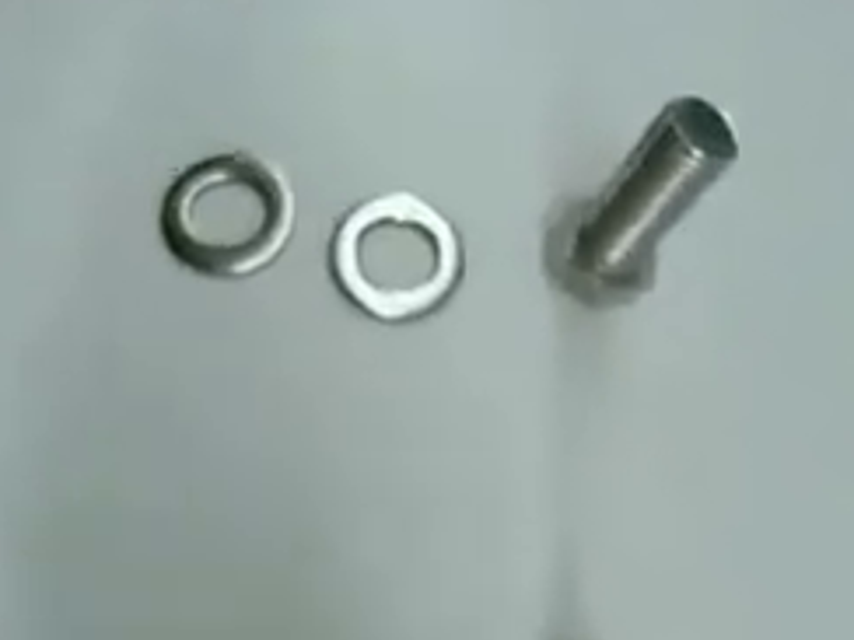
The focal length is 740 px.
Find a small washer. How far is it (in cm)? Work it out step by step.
Position in the image: (390, 211)
Endpoints: (350, 212), (439, 301)
Span in pixels = √((439 - 350)² + (301 - 212)²) = 126 px
True span ≈ 3.4 cm
Distance from the camera = focal length · true span / span in pixels = 740 · 3.4 / 126 = 20.0 cm
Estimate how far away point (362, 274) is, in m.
0.188
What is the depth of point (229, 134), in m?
0.196
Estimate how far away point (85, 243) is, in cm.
18.4
